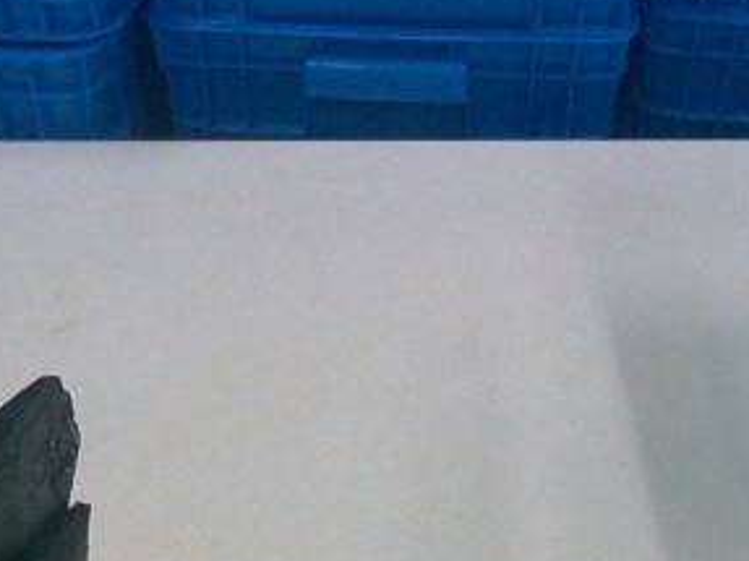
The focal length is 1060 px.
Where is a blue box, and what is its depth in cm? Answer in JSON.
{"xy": [238, 76], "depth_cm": 68.6}
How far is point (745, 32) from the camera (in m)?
0.69
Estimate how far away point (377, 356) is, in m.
0.48
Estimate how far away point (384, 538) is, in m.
0.39
